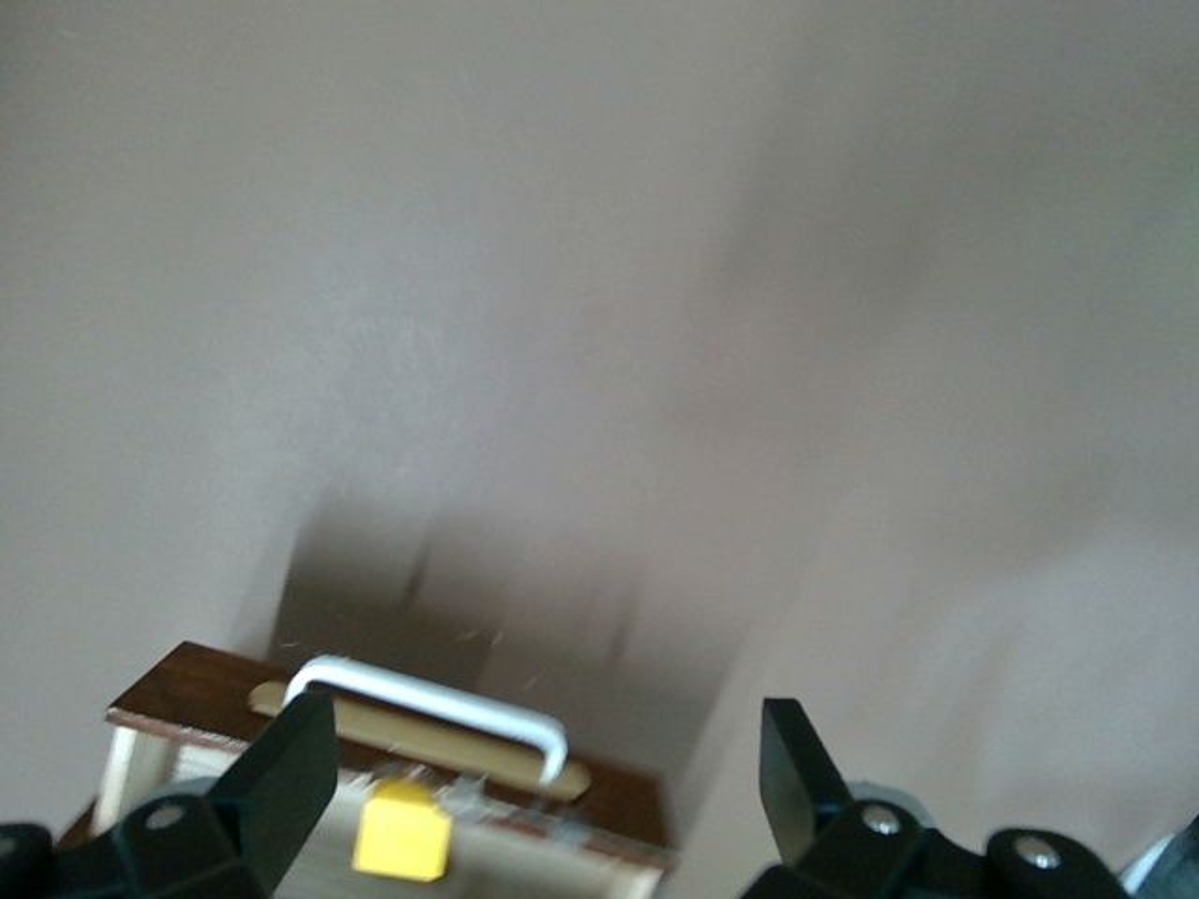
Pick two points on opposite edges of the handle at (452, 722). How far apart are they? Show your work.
Real span ≈ 16.6 cm
Opposite edges: (294, 674), (566, 757)
Apparent span = sqrt((566 - 294)^2 + (757 - 674)^2) = 284 px
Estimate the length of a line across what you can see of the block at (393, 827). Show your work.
Real span ≈ 5.4 cm
Opposite edges: (359, 822), (450, 837)
Apparent span = sqrt((450 - 359)^2 + (837 - 822)^2) = 92 px
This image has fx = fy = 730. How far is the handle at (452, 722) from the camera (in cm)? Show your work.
Depth = focal length * real span / apparent span = 730 * 16.6 / 284 = 42.7 cm
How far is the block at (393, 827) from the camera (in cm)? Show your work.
Depth = focal length * real span / apparent span = 730 * 5.4 / 92 = 42.8 cm
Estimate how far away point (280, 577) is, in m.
0.563
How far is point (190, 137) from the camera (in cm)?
48.5
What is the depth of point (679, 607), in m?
0.577
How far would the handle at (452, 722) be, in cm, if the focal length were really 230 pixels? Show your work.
Depth = focal length * real span / apparent span = 230 * 16.6 / 284 = 13.4 cm
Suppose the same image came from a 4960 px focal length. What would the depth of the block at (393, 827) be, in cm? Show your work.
Depth = focal length * real span / apparent span = 4960 * 5.4 / 92 = 291.1 cm
